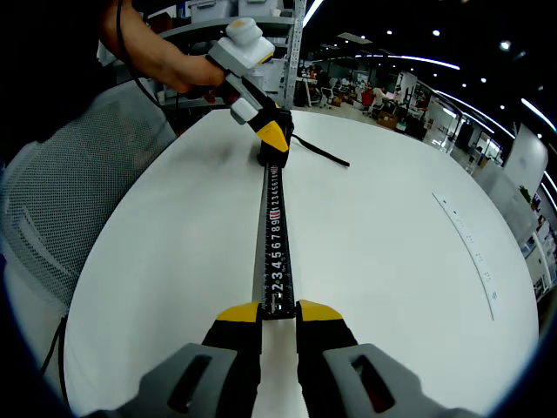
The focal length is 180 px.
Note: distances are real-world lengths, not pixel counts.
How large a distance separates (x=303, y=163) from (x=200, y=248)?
22.3 centimetres

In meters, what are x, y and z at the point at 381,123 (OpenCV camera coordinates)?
(2.306, -2.228, 3.622)

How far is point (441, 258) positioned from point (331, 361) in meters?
0.256

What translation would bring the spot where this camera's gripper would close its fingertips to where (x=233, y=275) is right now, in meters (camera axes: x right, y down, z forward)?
(-0.052, -0.007, 0.031)

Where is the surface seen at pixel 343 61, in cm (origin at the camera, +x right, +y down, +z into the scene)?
(169.8, -457.8, 385.2)

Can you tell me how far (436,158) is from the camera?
1.837 ft

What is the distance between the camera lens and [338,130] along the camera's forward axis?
1.622ft

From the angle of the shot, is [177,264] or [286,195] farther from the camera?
[286,195]

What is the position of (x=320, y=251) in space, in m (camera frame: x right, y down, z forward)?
(0.036, 0.037, 0.188)

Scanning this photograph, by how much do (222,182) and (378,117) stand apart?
4.845 meters

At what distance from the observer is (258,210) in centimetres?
21.9

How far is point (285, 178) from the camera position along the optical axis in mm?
273

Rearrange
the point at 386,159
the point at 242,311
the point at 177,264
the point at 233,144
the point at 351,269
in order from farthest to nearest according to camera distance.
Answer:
the point at 386,159 → the point at 233,144 → the point at 351,269 → the point at 177,264 → the point at 242,311

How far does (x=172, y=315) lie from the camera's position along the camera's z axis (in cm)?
11.8

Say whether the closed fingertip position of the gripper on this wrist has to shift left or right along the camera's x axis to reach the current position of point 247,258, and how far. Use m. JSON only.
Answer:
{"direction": "left", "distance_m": 0.041}

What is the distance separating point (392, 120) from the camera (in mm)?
3518

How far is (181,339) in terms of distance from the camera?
0.106 m

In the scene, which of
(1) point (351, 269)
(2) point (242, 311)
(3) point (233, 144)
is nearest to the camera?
(2) point (242, 311)

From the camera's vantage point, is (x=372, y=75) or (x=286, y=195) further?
(x=372, y=75)

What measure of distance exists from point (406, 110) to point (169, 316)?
5287mm

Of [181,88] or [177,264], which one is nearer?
[177,264]

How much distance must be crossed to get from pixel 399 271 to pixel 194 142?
0.433 metres

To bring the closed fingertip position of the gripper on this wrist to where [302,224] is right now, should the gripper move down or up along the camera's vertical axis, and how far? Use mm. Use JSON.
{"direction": "up", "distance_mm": 52}

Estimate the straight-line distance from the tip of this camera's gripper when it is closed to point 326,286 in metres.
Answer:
0.048

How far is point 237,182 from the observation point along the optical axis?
0.254 m

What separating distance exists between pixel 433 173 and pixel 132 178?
2.465 ft

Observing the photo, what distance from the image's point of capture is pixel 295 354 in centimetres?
11.3
